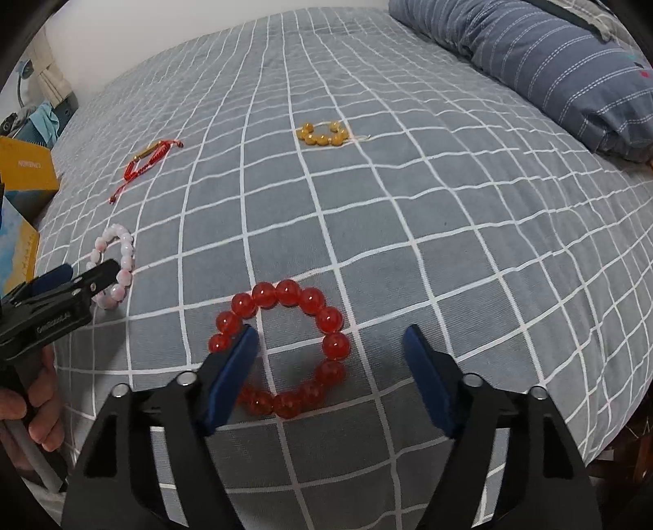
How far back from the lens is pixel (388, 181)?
About 16.9 cm from the camera.

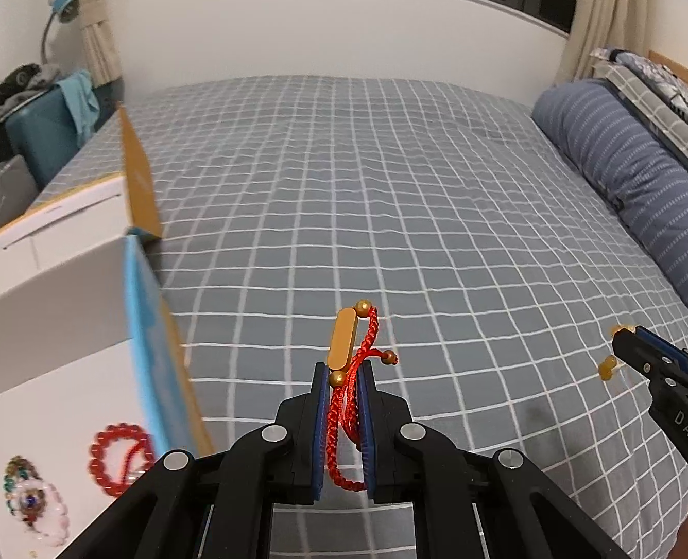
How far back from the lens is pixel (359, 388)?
About 9.7 cm from the camera.

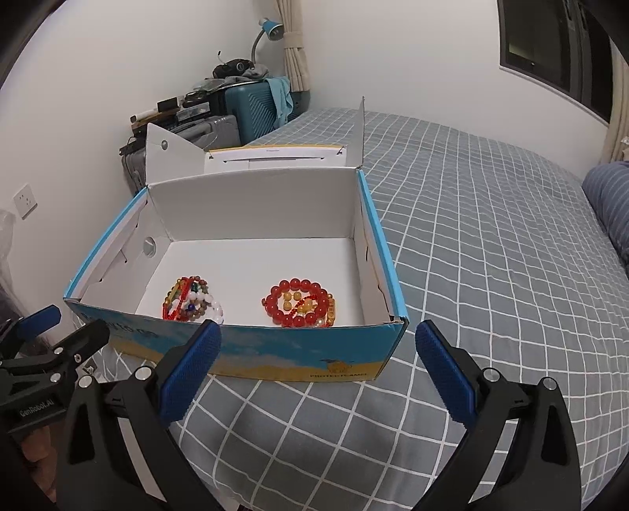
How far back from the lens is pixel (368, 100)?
About 100.8 cm from the camera.

